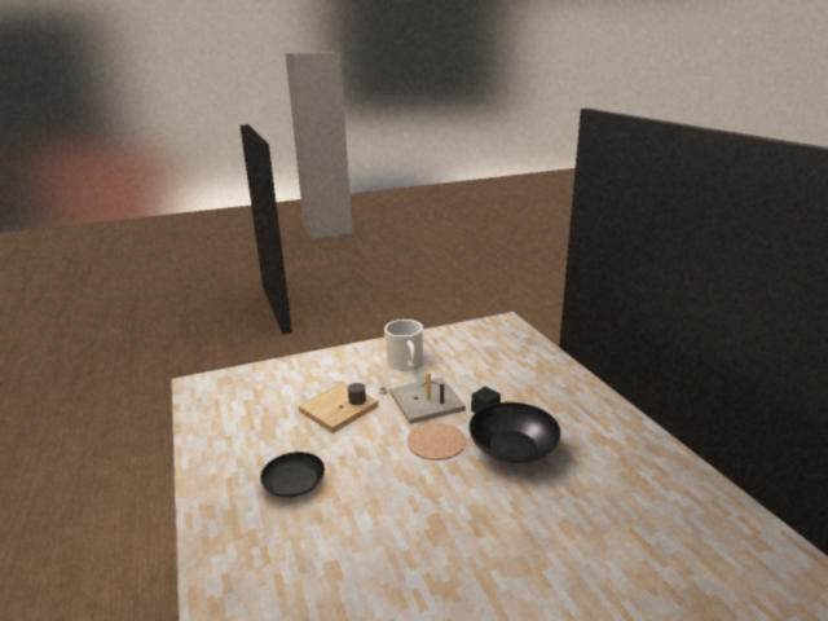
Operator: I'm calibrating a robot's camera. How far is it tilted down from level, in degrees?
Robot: 25 deg
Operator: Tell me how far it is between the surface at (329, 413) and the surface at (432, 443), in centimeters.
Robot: 20.5cm
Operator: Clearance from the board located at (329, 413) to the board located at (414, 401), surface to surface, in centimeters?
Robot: 3.5cm
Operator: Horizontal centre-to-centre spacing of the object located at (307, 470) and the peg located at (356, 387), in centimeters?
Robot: 22.1cm
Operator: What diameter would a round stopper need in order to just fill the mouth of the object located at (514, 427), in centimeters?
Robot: 14.9cm
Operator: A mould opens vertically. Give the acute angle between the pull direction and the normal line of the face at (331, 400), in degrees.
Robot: 0 deg
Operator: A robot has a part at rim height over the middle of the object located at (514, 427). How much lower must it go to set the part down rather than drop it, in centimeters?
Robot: 3.7cm
